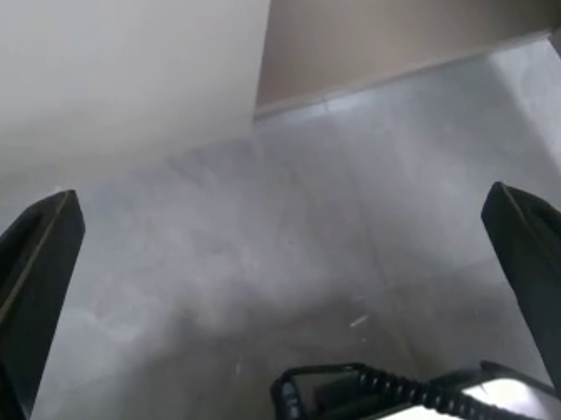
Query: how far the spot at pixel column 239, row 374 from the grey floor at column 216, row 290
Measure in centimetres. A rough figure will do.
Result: 11 cm.
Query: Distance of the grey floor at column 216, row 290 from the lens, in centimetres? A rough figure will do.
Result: 68 cm.
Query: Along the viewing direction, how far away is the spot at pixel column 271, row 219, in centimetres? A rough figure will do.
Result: 71 cm.
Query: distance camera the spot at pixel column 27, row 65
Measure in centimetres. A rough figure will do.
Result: 34 cm.
